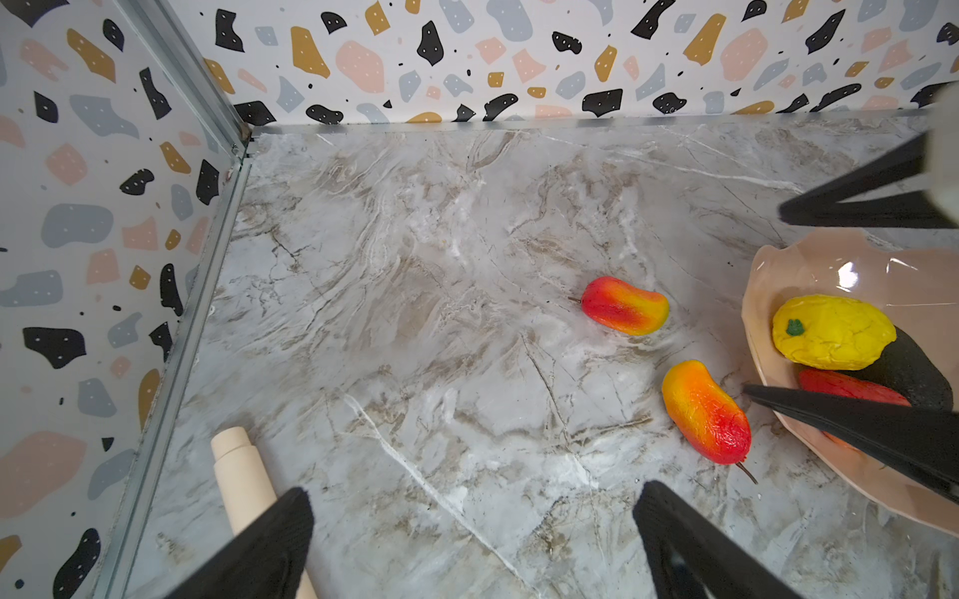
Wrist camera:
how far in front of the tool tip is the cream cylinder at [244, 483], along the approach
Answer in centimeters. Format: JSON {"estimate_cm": 11.9}
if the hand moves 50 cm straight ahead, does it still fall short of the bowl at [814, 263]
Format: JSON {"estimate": false}
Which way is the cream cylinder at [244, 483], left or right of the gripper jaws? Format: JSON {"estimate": "left"}
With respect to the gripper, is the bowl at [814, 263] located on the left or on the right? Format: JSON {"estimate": "right"}
